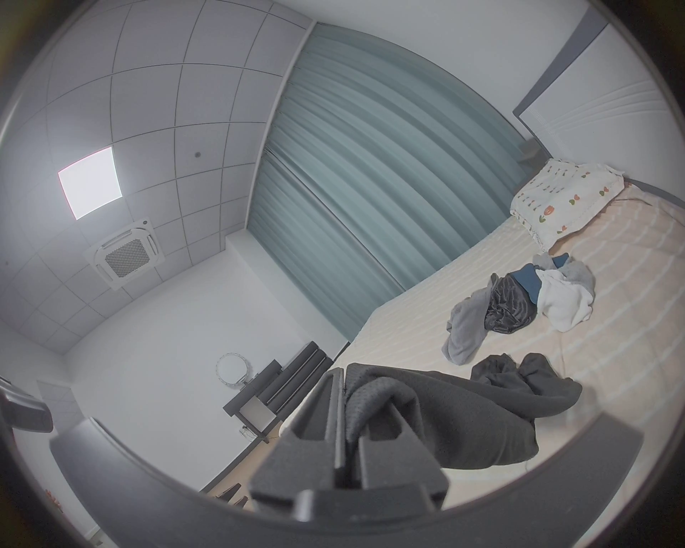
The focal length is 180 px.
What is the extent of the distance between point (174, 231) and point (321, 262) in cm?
213.5

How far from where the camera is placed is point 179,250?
225.0 cm

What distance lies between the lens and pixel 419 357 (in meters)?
0.680

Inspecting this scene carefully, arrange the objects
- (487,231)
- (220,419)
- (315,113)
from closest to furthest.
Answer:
(487,231), (315,113), (220,419)

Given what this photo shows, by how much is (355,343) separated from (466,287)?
38.85 inches

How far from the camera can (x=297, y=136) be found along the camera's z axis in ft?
5.750

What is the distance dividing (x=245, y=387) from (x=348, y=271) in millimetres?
2086

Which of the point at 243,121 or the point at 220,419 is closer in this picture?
the point at 243,121

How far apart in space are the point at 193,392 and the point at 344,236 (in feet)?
9.963

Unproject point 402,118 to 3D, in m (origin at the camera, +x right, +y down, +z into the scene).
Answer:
(0.487, -1.257, 1.164)

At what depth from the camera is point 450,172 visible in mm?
1193

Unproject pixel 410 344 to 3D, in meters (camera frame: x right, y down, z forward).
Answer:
(0.329, 0.336, 0.825)

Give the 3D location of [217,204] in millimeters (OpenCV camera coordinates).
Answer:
(-1823, -1020, 2270)

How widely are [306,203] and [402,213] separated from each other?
1186 mm

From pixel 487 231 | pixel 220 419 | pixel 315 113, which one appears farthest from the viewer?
pixel 220 419

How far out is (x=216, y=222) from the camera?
251.4 cm

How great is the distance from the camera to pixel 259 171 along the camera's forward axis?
2.347 meters

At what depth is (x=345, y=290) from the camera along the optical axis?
250.4cm

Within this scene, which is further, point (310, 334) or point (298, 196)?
point (310, 334)

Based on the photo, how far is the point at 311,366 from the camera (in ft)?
8.723

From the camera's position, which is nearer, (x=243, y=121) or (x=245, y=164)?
(x=243, y=121)

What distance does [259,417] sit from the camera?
2097 mm

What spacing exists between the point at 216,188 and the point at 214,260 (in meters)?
1.504
